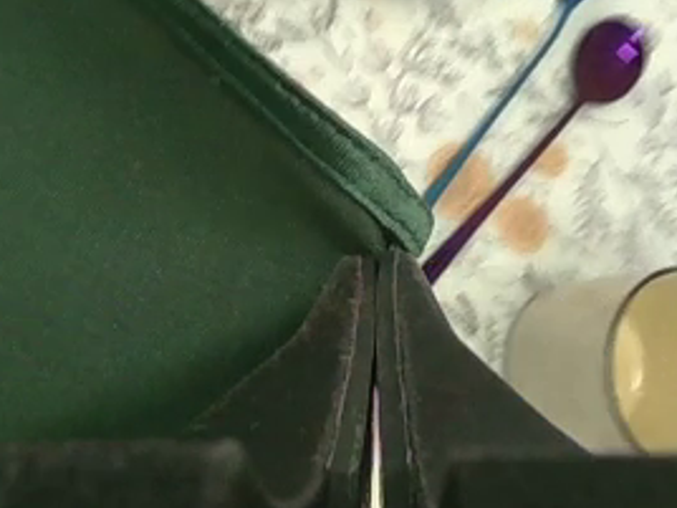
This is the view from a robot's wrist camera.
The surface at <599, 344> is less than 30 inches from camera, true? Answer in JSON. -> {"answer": true}
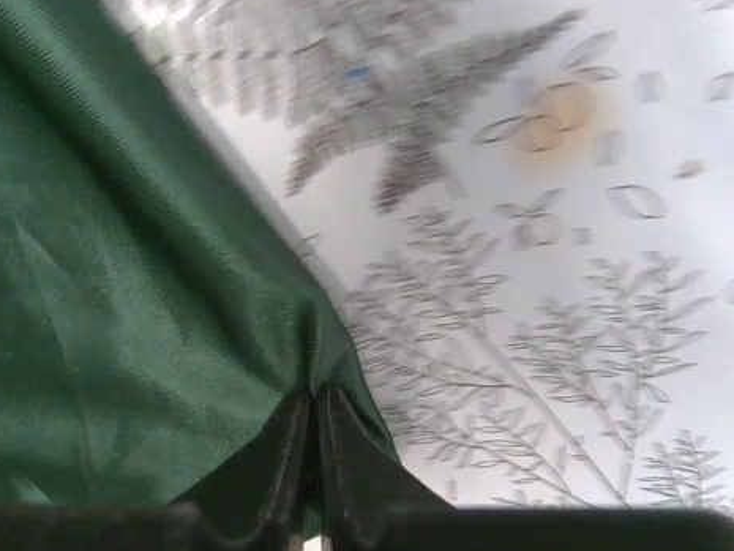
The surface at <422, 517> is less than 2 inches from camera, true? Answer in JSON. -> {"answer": true}
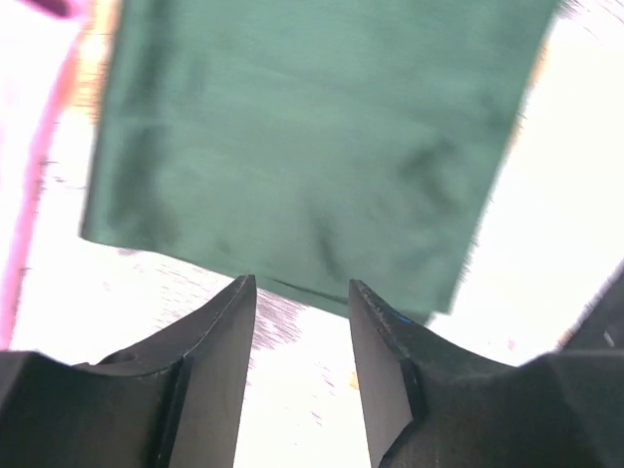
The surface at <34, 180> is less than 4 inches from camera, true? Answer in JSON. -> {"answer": false}
